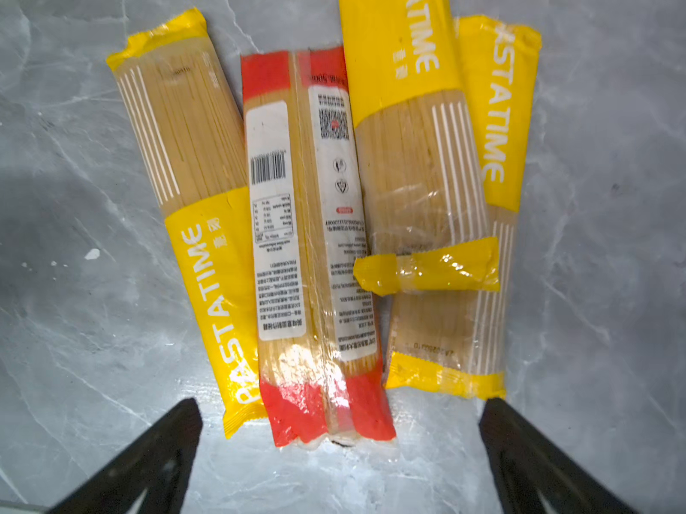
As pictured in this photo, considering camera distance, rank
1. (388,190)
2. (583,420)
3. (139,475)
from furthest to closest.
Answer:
1. (583,420)
2. (388,190)
3. (139,475)

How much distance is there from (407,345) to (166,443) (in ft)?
0.508

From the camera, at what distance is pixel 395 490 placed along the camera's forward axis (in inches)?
8.63

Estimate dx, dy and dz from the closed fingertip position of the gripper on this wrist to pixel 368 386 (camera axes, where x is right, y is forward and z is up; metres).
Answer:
(0.019, 0.098, -0.033)

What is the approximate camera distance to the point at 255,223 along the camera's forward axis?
206mm

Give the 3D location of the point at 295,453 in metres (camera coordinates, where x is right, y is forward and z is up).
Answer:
(-0.037, 0.226, -0.142)

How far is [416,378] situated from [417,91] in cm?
18.3

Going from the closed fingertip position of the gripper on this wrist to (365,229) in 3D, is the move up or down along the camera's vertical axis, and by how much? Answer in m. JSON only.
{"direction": "up", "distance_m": 0.067}

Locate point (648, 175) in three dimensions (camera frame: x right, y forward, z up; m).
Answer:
(0.238, 0.225, 0.060)

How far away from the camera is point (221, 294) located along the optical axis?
0.679ft

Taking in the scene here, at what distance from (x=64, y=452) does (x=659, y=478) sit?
0.449 metres

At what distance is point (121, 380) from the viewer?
0.236m

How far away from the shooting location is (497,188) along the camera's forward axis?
20.0cm

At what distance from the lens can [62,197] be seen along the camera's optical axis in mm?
251

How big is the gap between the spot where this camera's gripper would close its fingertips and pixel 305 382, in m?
0.100

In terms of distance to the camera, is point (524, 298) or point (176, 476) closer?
point (176, 476)

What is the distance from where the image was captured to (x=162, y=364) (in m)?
0.236

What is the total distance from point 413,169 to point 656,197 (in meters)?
0.199

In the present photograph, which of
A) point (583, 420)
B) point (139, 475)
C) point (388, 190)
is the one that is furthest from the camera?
point (583, 420)

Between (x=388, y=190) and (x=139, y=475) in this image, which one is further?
(x=388, y=190)

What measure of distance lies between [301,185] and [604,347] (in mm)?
249

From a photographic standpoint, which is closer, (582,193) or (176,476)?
(176,476)

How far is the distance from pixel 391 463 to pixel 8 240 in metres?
0.369

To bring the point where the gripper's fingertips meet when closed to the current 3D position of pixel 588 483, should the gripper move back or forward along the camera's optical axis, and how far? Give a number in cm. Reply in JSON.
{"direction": "back", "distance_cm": 3.3}

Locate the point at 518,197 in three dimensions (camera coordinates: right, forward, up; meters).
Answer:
(0.125, 0.207, 0.040)

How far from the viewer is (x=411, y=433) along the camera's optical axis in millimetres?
221

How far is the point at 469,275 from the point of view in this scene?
173 mm
